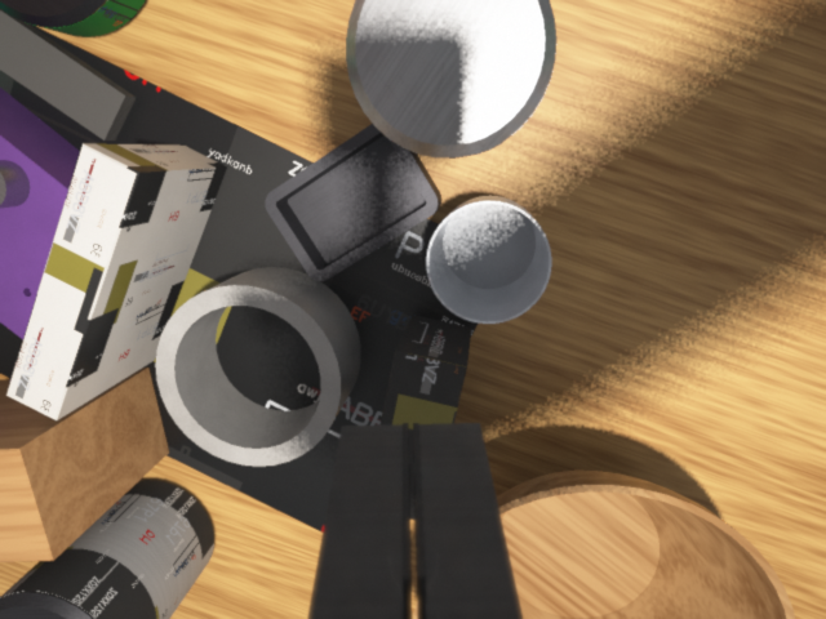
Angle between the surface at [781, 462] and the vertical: 90 deg
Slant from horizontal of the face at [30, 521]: 0 deg
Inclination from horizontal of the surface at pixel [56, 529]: 90 deg
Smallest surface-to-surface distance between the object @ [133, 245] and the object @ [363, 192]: 0.03 metres
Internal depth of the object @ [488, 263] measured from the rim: 0.06 metres
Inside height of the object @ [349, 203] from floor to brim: 0.02 metres
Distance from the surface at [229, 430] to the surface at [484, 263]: 0.16 metres
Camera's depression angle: 74 deg
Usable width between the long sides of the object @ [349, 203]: 0.04 metres
